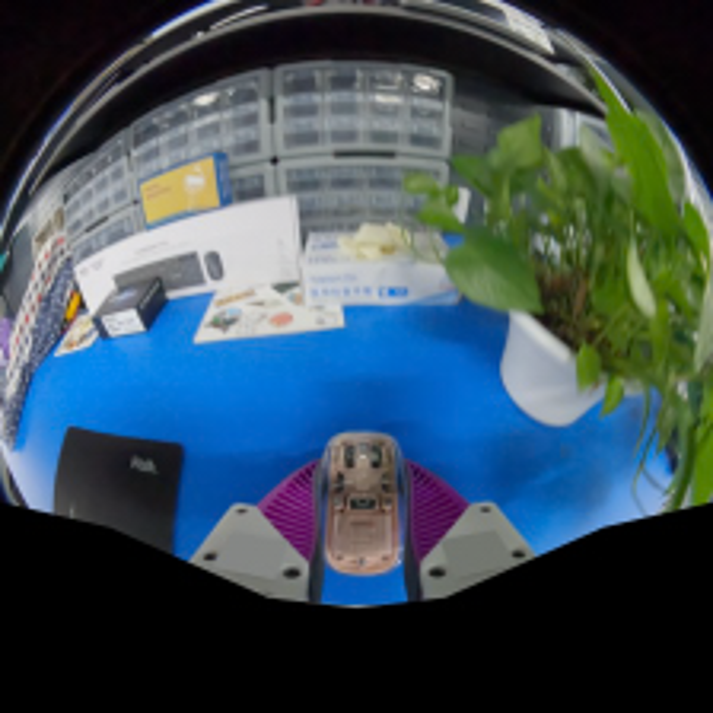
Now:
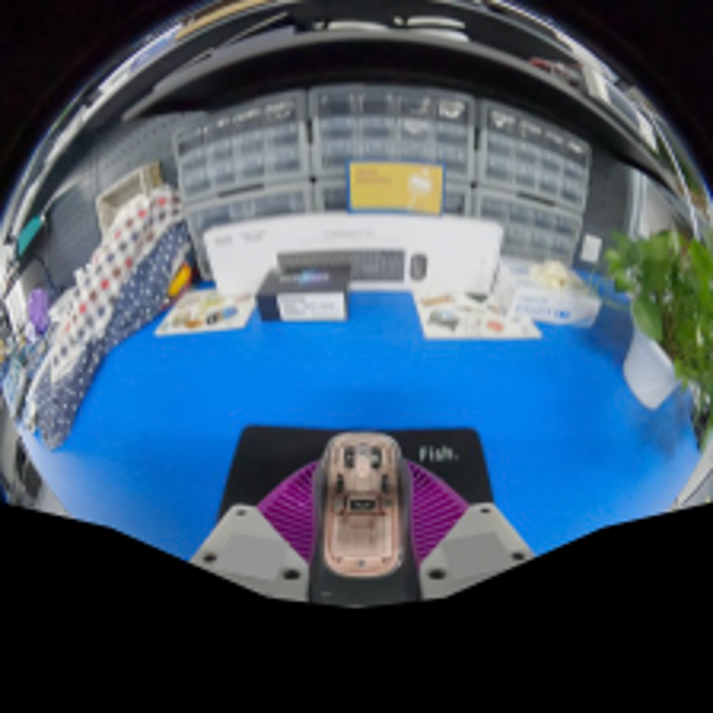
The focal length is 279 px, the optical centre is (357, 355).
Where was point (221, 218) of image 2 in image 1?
[88, 250]
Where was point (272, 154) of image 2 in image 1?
[111, 188]
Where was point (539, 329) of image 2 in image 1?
[347, 315]
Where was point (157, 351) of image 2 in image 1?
[52, 370]
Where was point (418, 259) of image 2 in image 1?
[212, 258]
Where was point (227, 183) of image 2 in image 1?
[89, 219]
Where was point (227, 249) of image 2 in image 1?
[87, 279]
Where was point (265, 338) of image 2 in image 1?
[99, 356]
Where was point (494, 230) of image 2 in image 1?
[287, 206]
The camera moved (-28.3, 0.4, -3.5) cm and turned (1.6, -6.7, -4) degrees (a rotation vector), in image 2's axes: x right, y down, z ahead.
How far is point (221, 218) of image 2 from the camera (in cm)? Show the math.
In image 1: (88, 250)
Lens distortion: too large to triangulate
Depth ~ 46.5 cm
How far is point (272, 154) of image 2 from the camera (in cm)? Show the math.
In image 1: (111, 188)
Lens distortion: too large to triangulate
Depth ~ 38.6 cm
